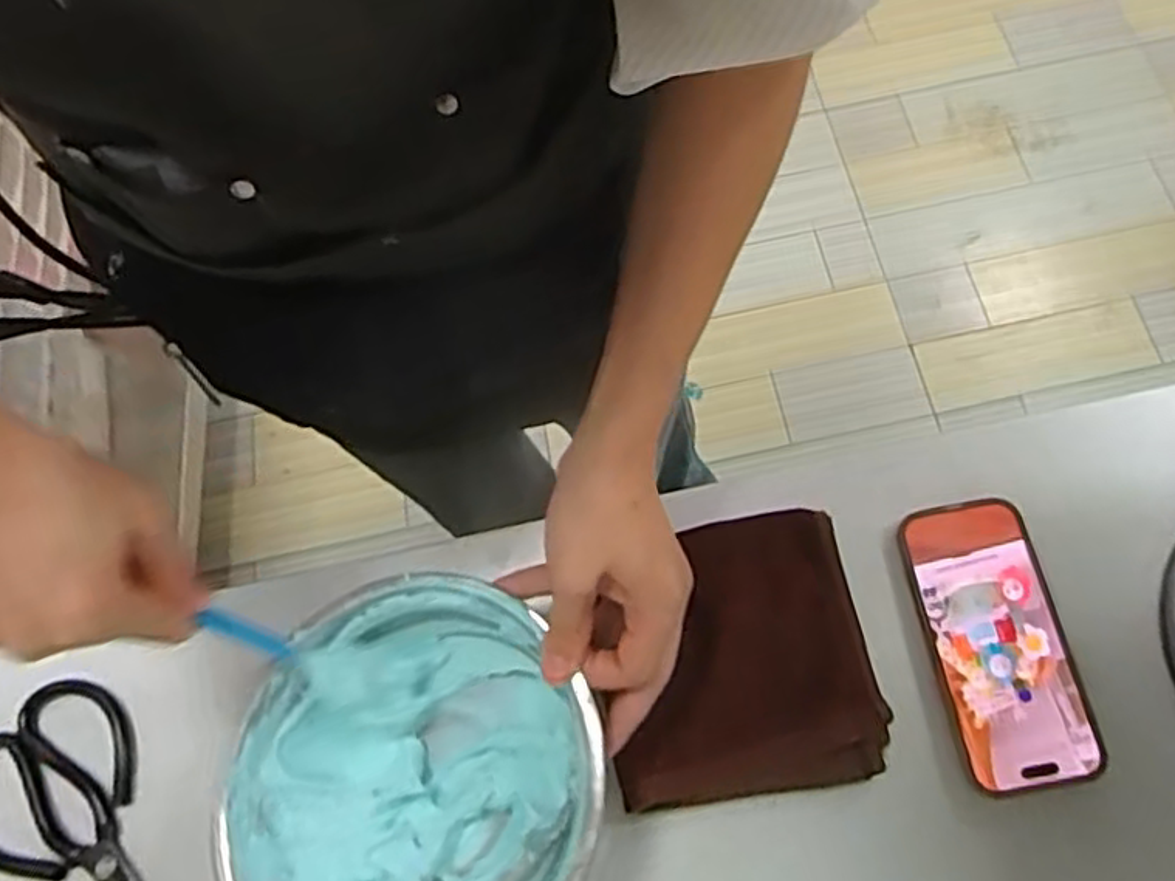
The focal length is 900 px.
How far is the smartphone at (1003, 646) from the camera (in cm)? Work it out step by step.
Edge pixels: (950, 505), (1048, 786)
Actual size across the line of sight ≈ 16.6 cm
Size in pixels = sqrt((1048 - 950)^2 + (786 - 505)^2) = 298 px
Depth = focal length * actual size / size in pixels = 900 * 16.6 / 298 = 50.1 cm
